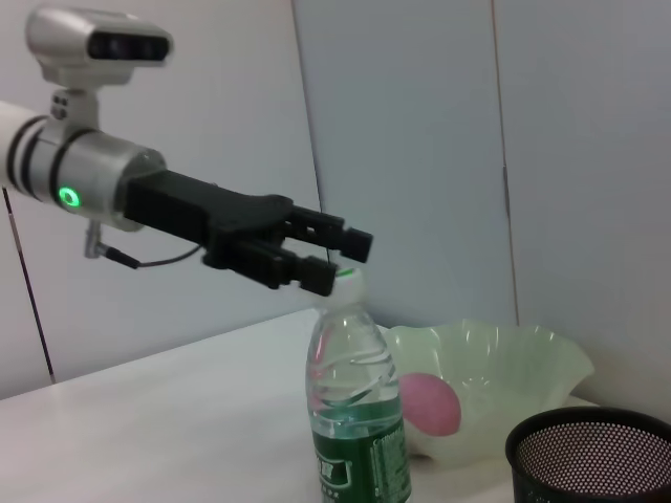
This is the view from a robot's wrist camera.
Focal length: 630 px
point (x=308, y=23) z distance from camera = 832 mm
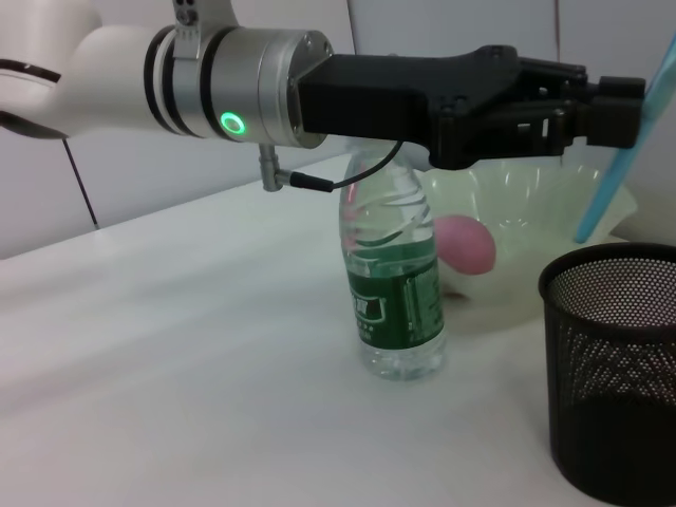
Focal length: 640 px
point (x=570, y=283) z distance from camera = 334 mm
